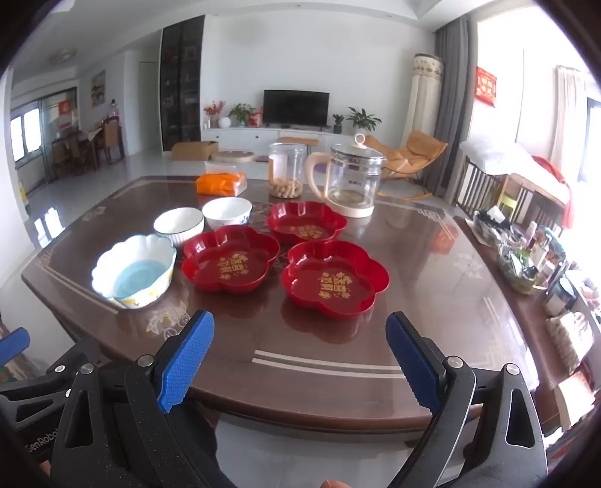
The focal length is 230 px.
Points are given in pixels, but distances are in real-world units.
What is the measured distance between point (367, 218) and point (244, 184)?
0.396 metres

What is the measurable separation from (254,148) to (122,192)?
98.34 inches

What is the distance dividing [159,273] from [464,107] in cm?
287.2

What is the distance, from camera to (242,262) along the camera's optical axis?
0.435 meters

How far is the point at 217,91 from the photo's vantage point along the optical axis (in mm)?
2653

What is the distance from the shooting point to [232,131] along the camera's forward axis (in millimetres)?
2844

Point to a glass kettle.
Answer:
(353, 180)

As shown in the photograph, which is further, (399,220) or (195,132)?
(195,132)

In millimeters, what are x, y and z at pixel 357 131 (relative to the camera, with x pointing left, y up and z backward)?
(-772, 1514, -2661)

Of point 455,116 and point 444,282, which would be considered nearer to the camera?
point 444,282

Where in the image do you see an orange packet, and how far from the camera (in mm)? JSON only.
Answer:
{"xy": [222, 184], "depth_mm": 669}

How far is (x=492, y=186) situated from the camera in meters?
1.534

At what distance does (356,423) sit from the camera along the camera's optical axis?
21.7cm

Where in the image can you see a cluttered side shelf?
(526, 255)

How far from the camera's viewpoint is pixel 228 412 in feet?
0.788

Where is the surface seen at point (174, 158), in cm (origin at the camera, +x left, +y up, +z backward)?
(174.8, 128.1, -280.7)

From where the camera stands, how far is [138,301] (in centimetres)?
29.8

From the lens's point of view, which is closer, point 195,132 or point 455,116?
point 455,116

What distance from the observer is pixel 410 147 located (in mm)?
2149

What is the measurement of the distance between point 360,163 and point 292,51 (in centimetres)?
292.6
